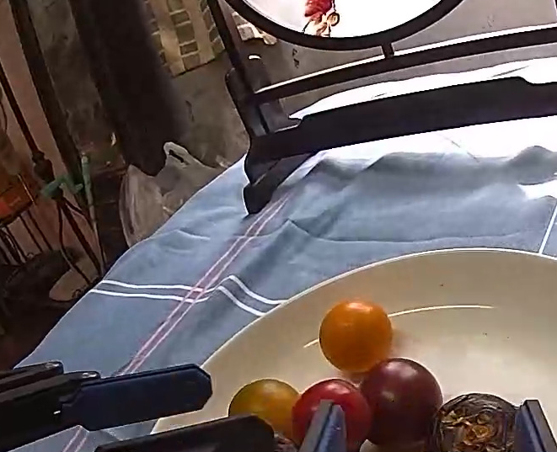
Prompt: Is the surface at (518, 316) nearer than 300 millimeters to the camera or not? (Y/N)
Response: Y.

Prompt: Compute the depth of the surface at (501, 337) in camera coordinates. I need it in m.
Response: 0.231

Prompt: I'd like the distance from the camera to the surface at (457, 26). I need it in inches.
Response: 42.7

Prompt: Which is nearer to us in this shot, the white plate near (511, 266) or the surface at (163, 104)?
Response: white plate near (511, 266)

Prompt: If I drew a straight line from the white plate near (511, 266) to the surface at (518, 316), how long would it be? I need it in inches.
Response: 1.1

